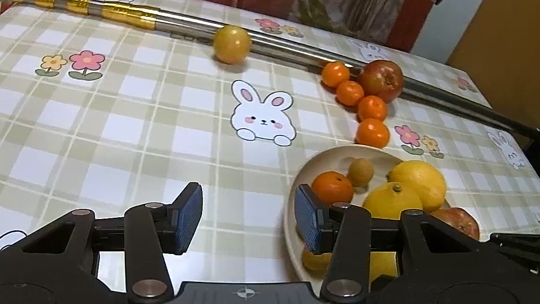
**Question:** If the small yellow fruit at (231,41) and the red apple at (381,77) were packed in a box in reverse order from how the photo shows them, which side would the small yellow fruit at (231,41) be on, right or left?
A: left B: right
**Answer:** B

**Question:** Would light from a torch held at the red apple have to travel right or left across the picture to reach the small yellow fruit at (231,41)?
A: right B: left
**Answer:** B

**Question:** If a depth cutoff kept only the closer of the round yellow fruit at (428,181) and the red apple, would the round yellow fruit at (428,181) be kept?
A: yes B: no
**Answer:** A

**Question:** Which of the round yellow fruit at (428,181) or the red apple sits with a smaller gap to the image's lower border?
A: the round yellow fruit B: the red apple
**Answer:** A

**Question:** Viewing this photo on a small screen that starts at the top and scrolls down, which of the small yellow fruit at (231,41) or the round yellow fruit at (428,181) comes into view last?
A: the small yellow fruit B: the round yellow fruit
**Answer:** B

